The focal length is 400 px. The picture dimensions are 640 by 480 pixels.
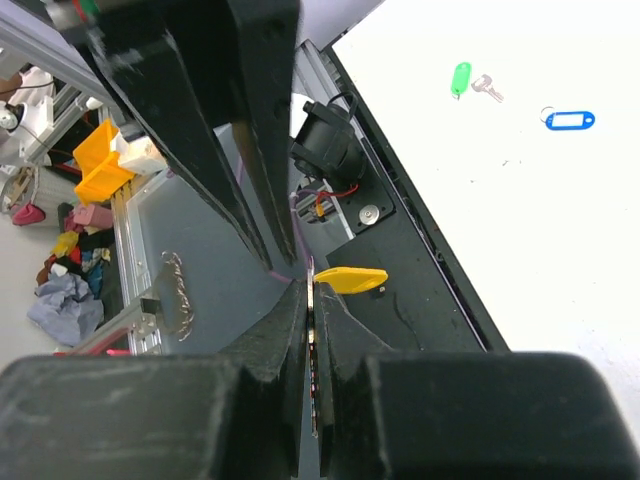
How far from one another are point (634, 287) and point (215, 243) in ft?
1.956

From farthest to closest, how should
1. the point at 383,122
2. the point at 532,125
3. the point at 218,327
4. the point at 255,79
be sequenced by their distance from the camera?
the point at 218,327
the point at 383,122
the point at 532,125
the point at 255,79

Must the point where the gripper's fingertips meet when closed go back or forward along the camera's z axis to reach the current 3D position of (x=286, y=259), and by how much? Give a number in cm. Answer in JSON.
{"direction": "forward", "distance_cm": 4.9}

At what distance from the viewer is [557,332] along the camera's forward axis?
1.341 feet

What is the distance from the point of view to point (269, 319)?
10.1cm

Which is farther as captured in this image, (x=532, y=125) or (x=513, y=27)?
(x=513, y=27)

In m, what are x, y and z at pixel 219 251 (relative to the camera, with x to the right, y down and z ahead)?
(-0.175, 0.023, 0.699)

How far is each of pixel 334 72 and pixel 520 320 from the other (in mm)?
487

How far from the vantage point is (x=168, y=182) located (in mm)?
830

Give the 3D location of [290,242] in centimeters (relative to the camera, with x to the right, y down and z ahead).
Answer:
(-1.3, 0.2, 18.9)

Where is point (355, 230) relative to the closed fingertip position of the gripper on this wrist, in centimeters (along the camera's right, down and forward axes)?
(5.6, -3.0, 41.1)

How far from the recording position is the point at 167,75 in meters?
0.119

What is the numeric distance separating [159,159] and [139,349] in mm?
381

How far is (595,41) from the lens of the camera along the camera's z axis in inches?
18.11

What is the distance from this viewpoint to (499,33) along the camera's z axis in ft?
1.728

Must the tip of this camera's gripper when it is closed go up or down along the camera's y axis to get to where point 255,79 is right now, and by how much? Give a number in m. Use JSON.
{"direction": "up", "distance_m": 0.074}

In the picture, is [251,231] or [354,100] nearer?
[251,231]

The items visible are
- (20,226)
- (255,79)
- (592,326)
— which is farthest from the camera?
(20,226)

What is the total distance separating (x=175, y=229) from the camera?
0.779 metres

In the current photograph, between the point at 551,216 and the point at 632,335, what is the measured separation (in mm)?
140

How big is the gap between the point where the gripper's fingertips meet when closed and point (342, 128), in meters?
0.361

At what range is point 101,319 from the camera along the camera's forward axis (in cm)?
219.4

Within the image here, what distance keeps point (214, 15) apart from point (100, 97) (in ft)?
2.004

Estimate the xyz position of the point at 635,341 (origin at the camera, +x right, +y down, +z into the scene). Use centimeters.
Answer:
(30.5, 9.9, 37.4)

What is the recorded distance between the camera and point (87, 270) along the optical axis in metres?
2.246

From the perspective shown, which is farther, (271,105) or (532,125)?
(532,125)

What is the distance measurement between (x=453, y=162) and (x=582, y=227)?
0.554ft
